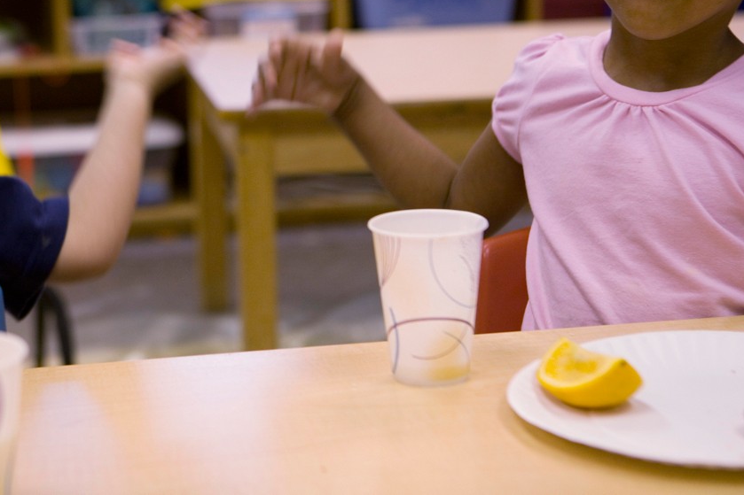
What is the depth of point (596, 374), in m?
0.712
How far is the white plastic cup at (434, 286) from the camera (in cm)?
76.8
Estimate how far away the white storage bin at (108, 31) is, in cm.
343.4
